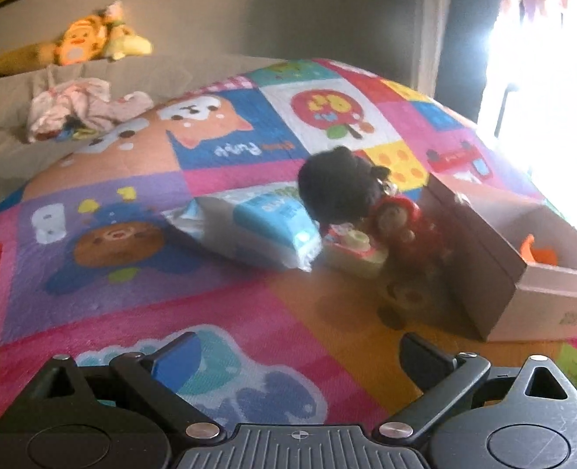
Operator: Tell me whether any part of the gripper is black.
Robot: Yes, the gripper has black parts.
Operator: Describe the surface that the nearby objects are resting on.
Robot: They are on a colourful mat printed with cartoon pictures.
Operator: Work out how far the colourful play mat at (131, 309) is from the point at (320, 22). (Unit: mm)
Robot: That's roughly 1459 millimeters.
Operator: Between the point at (509, 86) and the point at (109, 132), what's closest to the camera?
Robot: That would be the point at (109, 132).
Operator: Could you estimate how far the colourful play mat at (131, 309) is from the camera? (Unit: mm)
Robot: 188 millimeters from the camera.
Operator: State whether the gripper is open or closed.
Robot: Open.
Operator: Tell which is farther away: the point at (501, 121) or the point at (320, 22).
Robot: My answer is the point at (501, 121).
